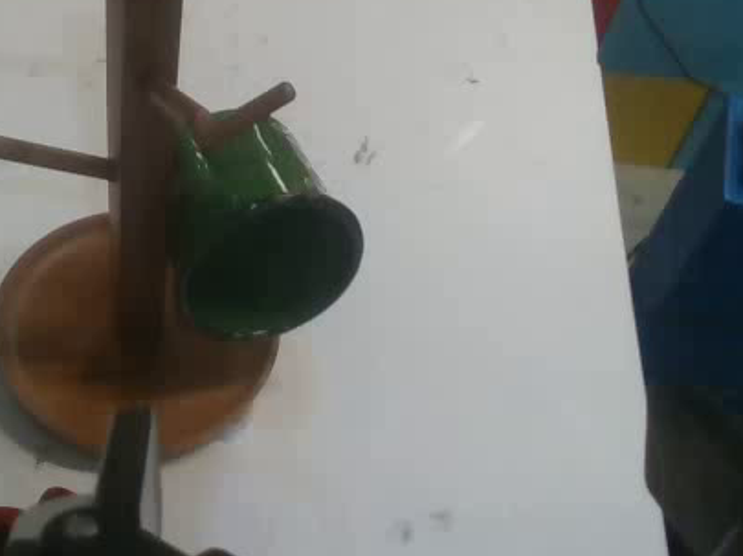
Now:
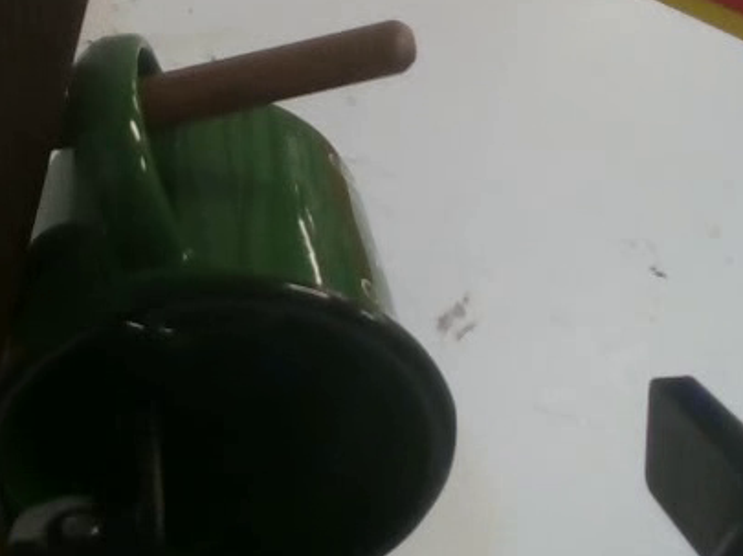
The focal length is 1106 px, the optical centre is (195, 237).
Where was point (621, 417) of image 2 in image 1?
[466, 175]
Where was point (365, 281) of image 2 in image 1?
[306, 178]
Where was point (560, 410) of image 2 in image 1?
[432, 183]
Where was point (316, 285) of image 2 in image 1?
[285, 192]
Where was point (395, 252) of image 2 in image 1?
[319, 125]
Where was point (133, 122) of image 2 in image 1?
[197, 152]
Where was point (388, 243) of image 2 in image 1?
[314, 121]
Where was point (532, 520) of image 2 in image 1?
[429, 246]
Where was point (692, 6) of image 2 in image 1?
out of view
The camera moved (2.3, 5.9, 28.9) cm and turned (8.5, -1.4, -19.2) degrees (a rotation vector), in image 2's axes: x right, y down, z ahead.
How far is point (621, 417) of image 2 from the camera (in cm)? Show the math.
In image 1: (466, 175)
Lens distortion: small
With the camera's turn undone = (466, 175) rotated by (-8.5, 1.4, 19.2) degrees = (475, 435)
Shift in x = 475 - 621 = -146 px
Pixels from centre = 475 - 195 = 280 px
Depth = (focal length * move right - pixels from centre * move ahead) / shift = (1106 * 2.3 - 280 * 28.9) / (-146) = (2543.8 - 8092) / (-146) = -5548.2 / (-146) = 38.0 cm
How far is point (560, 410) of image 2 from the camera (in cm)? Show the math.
In image 1: (432, 183)
Lens distortion: small
With the camera's turn undone = (432, 183) rotated by (-8.5, 1.4, 19.2) degrees = (439, 432)
Shift in x = 439 - 560 = -121 px
Pixels from centre = 439 - 195 = 244 px
Depth = (focal length * move right - pixels from centre * move ahead) / shift = (1106 * 2.3 - 244 * 28.9) / (-121) = (2543.8 - 7051.6) / (-121) = -4507.8 / (-121) = 37.3 cm
